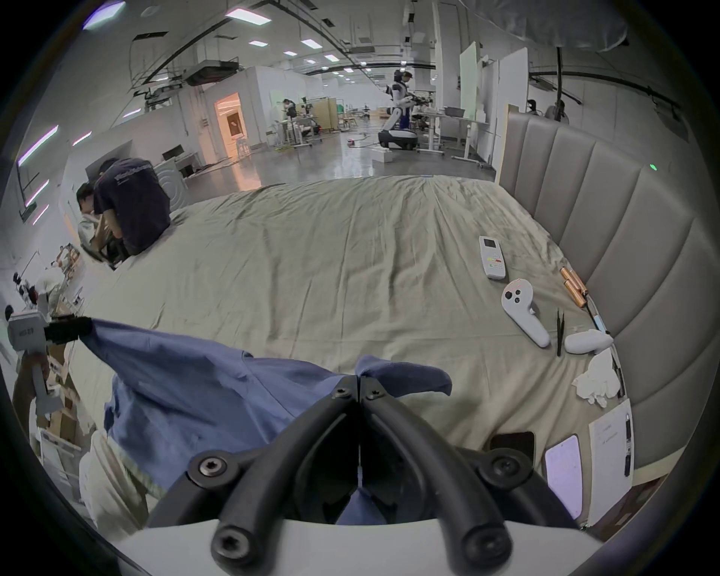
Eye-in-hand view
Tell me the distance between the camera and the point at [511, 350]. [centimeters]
28.0
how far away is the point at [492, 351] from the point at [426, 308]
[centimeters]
13.3
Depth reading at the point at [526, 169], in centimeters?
51.0
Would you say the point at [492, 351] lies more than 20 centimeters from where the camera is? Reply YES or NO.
YES.
